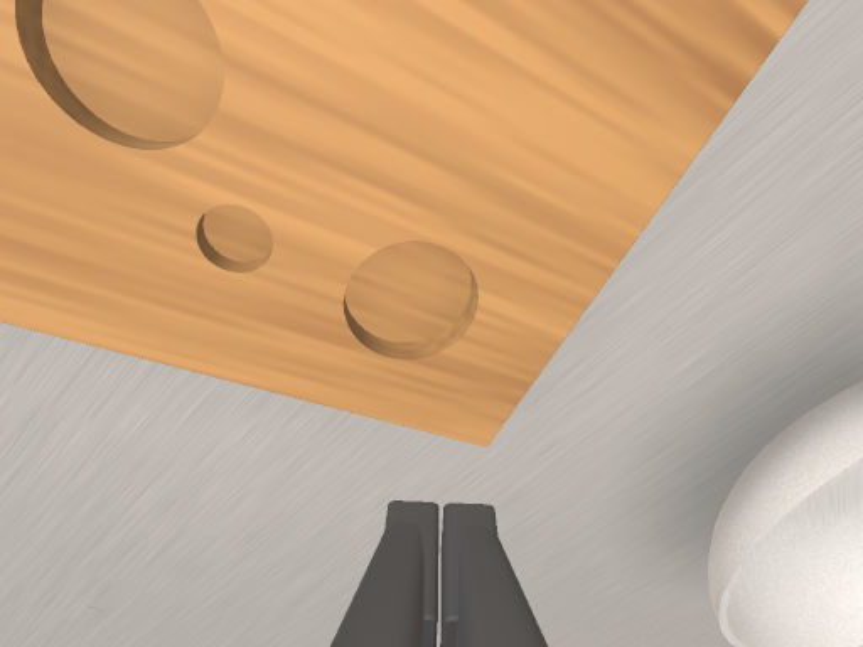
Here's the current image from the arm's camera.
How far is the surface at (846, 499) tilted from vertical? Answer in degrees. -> roughly 89 deg
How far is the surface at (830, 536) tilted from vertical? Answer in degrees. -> roughly 62 deg
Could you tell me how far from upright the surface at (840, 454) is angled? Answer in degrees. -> roughly 15 deg
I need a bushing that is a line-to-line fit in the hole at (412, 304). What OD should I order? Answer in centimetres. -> roughly 3 cm
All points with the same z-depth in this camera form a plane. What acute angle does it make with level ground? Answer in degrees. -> roughly 33 deg
